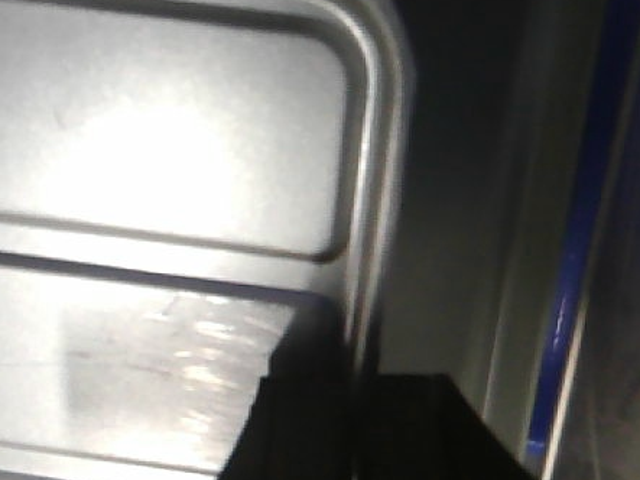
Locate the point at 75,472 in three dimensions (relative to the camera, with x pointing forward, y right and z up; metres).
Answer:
(0.144, -0.048, -0.046)

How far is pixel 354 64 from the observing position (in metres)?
0.11

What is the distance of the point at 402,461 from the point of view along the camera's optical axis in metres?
0.09

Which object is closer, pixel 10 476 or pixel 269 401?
pixel 269 401

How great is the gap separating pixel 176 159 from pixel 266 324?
0.03 meters

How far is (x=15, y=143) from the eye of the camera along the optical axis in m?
0.12

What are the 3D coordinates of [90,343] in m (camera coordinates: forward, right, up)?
(0.133, -0.042, -0.019)

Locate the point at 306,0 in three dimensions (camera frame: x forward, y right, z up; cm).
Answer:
(10.7, -0.2, 3.6)

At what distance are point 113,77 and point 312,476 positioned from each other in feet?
0.23

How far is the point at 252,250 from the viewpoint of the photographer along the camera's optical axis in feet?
0.41

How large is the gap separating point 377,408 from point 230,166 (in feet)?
0.15

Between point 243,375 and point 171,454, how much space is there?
0.02m

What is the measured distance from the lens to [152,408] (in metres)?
0.14

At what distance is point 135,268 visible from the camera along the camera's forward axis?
0.13 meters

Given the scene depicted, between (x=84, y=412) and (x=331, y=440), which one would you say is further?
(x=84, y=412)

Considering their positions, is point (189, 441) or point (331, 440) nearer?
point (331, 440)

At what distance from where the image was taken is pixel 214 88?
11.6cm

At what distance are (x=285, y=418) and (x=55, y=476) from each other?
7.0 cm

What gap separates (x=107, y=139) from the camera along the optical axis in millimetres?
121

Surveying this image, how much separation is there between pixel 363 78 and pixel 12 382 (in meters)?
0.09

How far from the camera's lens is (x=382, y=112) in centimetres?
11.1
